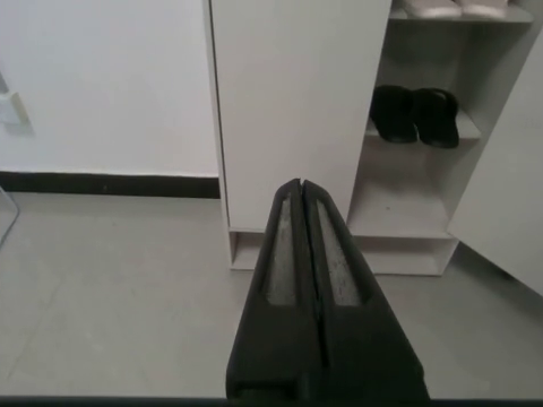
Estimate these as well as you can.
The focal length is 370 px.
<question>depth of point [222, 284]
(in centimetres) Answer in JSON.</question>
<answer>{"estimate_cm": 77.1}</answer>
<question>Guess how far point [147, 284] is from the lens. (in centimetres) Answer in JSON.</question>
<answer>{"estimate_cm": 76.6}</answer>
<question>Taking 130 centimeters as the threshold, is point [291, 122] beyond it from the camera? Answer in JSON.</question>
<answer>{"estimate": false}</answer>
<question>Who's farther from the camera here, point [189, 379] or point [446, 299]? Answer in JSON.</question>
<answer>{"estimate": "point [446, 299]"}</answer>
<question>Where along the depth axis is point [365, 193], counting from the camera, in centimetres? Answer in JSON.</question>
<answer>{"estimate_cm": 80.4}</answer>
